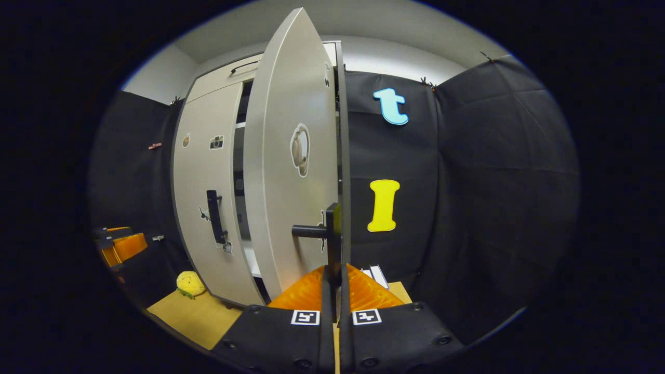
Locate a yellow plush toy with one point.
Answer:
(189, 283)

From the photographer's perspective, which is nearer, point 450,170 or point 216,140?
point 216,140

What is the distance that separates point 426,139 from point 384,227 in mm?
213

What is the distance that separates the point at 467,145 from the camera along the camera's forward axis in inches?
7.87

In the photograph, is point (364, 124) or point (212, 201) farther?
point (364, 124)

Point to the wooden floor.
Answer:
(197, 317)

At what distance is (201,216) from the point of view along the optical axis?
0.108 metres

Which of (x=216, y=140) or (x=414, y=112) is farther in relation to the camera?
(x=414, y=112)

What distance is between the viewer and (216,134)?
0.326 feet

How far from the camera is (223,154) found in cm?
10.1

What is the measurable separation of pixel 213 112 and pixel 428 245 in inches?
16.52

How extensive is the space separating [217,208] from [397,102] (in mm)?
338

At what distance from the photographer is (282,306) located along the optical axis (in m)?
0.070

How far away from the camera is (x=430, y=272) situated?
0.898 feet

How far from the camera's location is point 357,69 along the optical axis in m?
0.265

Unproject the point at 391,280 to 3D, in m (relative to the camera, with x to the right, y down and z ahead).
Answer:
(0.130, 0.225, 0.305)

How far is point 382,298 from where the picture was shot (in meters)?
0.075

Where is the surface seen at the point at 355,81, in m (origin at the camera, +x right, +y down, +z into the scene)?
(0.042, -0.241, 0.254)

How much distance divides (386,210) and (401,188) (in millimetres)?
53
